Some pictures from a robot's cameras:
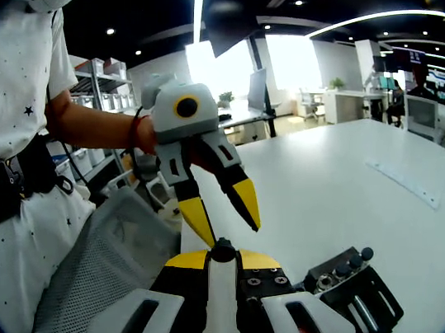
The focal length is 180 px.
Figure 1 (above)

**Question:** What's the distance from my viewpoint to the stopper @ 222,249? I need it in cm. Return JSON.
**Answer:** {"result_cm": 11}

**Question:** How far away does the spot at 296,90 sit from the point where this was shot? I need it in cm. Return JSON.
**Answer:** {"result_cm": 435}

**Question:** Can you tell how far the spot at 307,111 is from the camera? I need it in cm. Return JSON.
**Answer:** {"result_cm": 400}

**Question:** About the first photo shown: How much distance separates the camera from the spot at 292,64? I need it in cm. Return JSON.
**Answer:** {"result_cm": 409}

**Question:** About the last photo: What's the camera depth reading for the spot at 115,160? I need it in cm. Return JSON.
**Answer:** {"result_cm": 176}

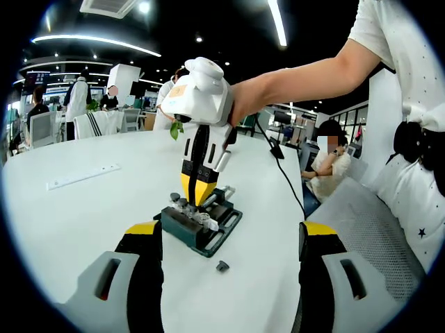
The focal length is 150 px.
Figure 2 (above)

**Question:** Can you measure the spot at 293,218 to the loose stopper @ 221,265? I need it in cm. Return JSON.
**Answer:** {"result_cm": 25}

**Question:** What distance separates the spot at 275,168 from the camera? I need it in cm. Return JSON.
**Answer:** {"result_cm": 76}

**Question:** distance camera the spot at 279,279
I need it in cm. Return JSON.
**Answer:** {"result_cm": 17}

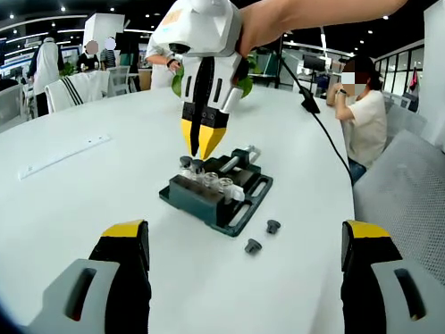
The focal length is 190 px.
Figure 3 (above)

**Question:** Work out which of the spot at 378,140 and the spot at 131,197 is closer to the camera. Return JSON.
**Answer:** {"result": "spot at 131,197"}

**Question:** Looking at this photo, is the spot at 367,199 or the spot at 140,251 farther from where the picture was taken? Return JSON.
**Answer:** {"result": "spot at 367,199"}

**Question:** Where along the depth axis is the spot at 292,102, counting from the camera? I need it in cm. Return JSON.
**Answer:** {"result_cm": 113}

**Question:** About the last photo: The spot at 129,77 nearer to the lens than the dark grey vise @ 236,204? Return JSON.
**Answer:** {"result": false}

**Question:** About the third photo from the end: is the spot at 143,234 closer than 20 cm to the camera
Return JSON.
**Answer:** {"result": false}

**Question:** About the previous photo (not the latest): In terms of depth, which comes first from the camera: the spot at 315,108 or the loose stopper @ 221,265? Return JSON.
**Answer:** {"result": "loose stopper @ 221,265"}

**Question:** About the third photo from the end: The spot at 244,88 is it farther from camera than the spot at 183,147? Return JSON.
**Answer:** {"result": true}

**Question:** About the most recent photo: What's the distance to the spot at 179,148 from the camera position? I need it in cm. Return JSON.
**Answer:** {"result_cm": 44}

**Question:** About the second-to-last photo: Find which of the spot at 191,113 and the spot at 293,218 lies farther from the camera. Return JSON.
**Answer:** {"result": "spot at 293,218"}

